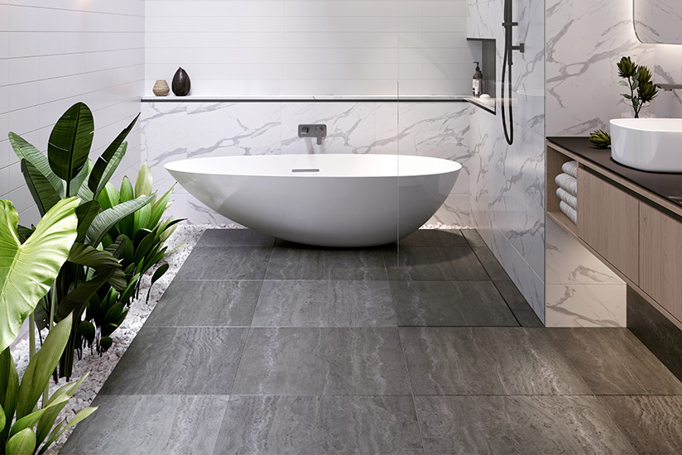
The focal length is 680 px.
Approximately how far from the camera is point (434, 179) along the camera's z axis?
12.0 ft

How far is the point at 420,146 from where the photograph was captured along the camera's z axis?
368cm

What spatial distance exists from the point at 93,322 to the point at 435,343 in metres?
1.74

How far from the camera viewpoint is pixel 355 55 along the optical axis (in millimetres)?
5922

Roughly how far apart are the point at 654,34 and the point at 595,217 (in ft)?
3.34

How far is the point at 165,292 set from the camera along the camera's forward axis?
4.15m

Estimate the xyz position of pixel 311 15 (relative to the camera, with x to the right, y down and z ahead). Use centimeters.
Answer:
(-25, -182, 586)

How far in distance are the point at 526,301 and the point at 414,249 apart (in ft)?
2.24

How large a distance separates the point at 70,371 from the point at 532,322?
2.28 m

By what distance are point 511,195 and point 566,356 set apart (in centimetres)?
105

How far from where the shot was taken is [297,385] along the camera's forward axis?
2.94 meters

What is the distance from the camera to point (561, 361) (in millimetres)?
3162

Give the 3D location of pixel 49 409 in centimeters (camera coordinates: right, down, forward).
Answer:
(-90, 56, 211)

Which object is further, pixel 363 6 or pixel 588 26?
pixel 363 6

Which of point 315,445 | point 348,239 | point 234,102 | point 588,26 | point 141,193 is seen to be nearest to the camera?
point 315,445

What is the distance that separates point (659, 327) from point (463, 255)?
1042mm

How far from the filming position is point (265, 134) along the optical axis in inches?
230

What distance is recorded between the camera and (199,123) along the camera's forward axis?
19.2ft

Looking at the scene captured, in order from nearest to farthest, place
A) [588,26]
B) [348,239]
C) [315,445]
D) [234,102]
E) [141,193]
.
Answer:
1. [315,445]
2. [588,26]
3. [141,193]
4. [348,239]
5. [234,102]

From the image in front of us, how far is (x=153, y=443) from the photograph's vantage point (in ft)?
8.14

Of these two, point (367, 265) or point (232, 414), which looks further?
point (367, 265)

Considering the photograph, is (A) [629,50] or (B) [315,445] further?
(A) [629,50]

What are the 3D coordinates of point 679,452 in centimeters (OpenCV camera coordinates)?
(118, 78, 238)
